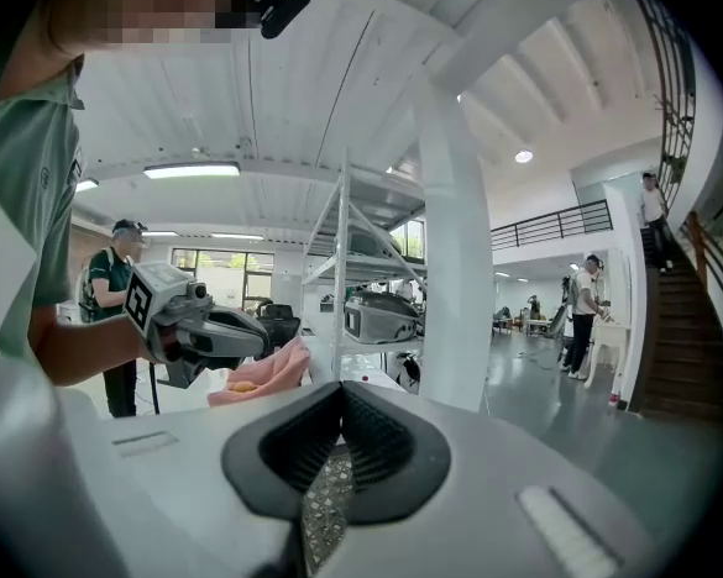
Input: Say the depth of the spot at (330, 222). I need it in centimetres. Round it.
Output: about 145 centimetres
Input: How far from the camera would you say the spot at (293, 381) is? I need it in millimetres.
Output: about 1132 millimetres
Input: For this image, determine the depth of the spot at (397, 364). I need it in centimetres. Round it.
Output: about 164 centimetres
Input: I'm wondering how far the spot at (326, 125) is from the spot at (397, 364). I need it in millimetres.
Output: about 2414 millimetres
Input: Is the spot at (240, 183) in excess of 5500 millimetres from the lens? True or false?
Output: false
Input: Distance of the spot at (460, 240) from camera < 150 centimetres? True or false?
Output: true
